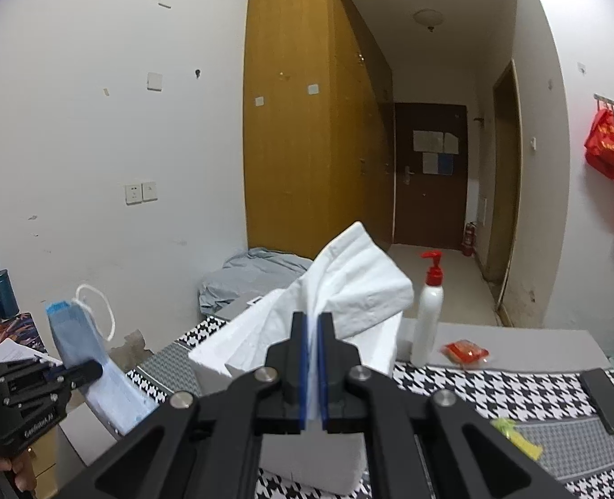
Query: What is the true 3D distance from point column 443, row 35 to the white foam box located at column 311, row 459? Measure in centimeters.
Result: 333.4cm
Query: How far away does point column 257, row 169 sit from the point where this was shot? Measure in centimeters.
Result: 165.6cm
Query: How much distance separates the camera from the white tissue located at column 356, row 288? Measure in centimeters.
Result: 15.0cm
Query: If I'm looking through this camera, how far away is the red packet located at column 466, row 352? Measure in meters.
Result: 0.406m
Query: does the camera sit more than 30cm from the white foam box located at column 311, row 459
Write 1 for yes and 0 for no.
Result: 0
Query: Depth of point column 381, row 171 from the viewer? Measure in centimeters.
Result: 283.5cm
